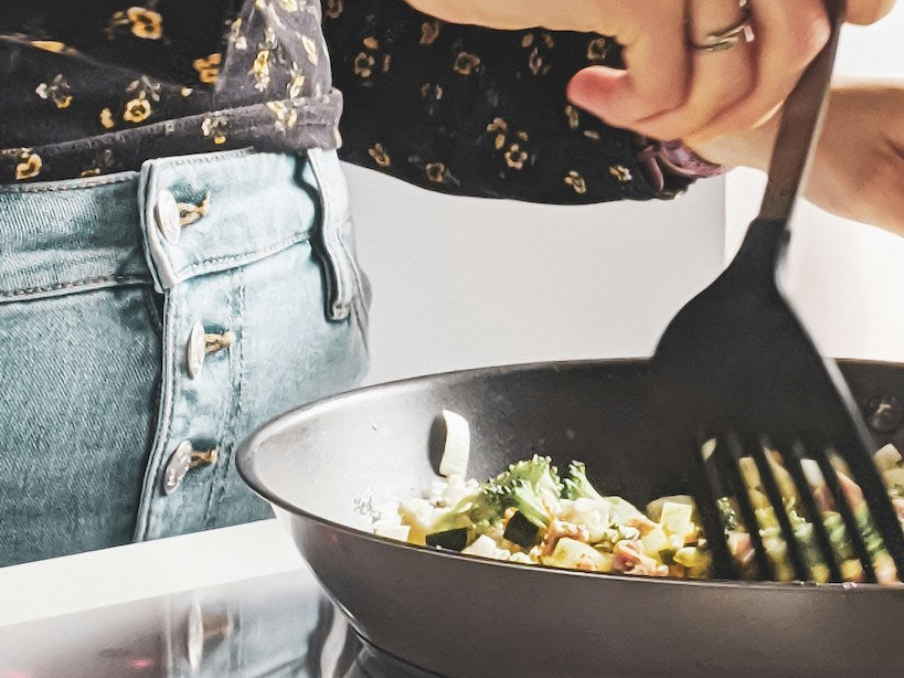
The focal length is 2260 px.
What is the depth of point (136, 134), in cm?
81.6
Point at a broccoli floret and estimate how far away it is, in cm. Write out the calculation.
Position in the image: (517, 493)
Opposite edges: (469, 516), (555, 476)
Apparent span = √((555 − 469)² + (516 − 476)²) = 95 px
Real span ≈ 2.7 cm
Depth = focal length × real span / apparent span = 2260 × 2.7 / 95 = 64.2 cm
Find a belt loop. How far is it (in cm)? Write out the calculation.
Position in the image: (333, 232)
Opposite edges: (325, 150), (343, 318)
Apparent span = √((343 − 325)² + (318 − 150)²) = 169 px
Real span ≈ 6.6 cm
Depth = focal length × real span / apparent span = 2260 × 6.6 / 169 = 88.3 cm
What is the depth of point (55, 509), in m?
0.822
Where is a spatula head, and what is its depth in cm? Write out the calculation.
Position in the image: (772, 428)
Opposite edges: (711, 285), (838, 576)
Apparent span = √((838 − 711)² + (576 − 285)²) = 318 px
Real span ≈ 8.7 cm
Depth = focal length × real span / apparent span = 2260 × 8.7 / 318 = 61.8 cm
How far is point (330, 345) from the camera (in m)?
0.891
